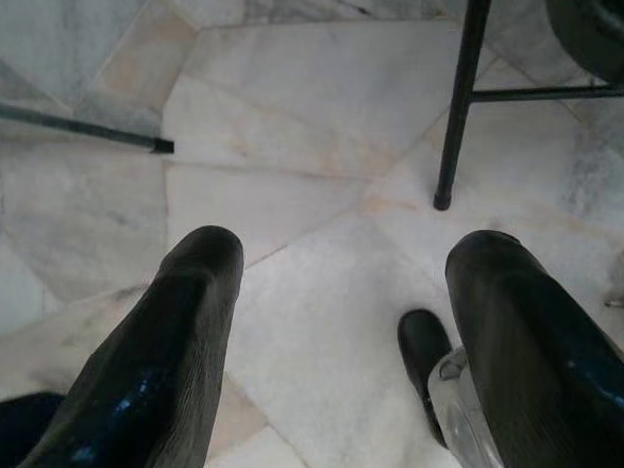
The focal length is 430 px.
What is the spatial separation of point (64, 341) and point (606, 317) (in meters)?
0.808

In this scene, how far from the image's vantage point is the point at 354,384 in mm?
607

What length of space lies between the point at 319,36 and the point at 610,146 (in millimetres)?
450

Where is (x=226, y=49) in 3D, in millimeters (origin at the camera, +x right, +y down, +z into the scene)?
(-137, -297, 689)

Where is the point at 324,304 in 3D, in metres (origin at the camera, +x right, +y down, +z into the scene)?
(0.019, 0.104, 0.625)

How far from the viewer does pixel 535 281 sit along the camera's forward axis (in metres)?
0.075

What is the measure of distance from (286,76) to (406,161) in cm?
23.1

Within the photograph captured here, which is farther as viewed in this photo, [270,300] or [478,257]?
[270,300]

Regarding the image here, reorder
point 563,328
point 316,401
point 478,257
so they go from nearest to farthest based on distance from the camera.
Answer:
point 563,328 → point 478,257 → point 316,401

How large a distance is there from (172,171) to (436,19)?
0.468 m

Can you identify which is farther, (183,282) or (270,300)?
(270,300)

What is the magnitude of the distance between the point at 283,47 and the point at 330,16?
87mm

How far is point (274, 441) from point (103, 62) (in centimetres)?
67.2

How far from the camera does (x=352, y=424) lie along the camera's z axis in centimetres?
60.1

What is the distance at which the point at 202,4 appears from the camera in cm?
70.3

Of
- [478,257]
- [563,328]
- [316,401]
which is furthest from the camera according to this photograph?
[316,401]

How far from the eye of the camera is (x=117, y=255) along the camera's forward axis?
26.94 inches

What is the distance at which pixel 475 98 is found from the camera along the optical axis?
460 mm

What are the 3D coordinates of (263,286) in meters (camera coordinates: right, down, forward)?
(-0.073, 0.079, 0.641)

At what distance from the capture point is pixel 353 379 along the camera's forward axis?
60.7cm

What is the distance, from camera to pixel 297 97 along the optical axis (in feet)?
2.175

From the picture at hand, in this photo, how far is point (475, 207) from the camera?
0.605 metres
